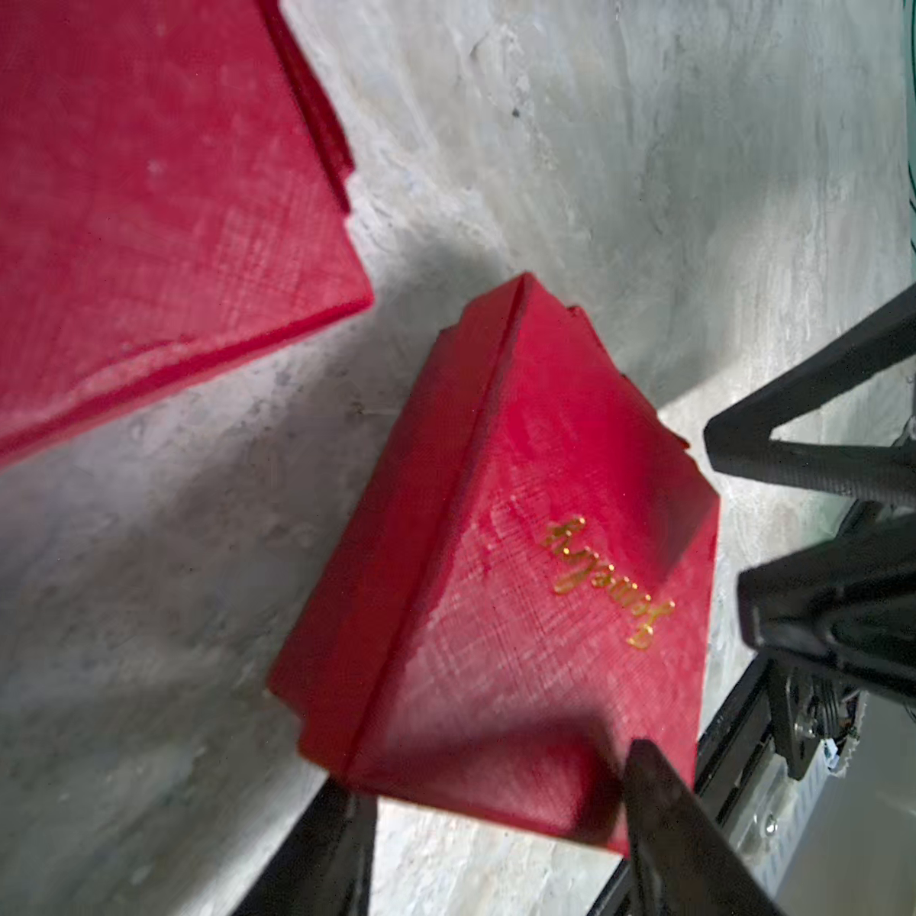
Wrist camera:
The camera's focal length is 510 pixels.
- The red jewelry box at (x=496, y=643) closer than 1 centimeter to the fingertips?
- No
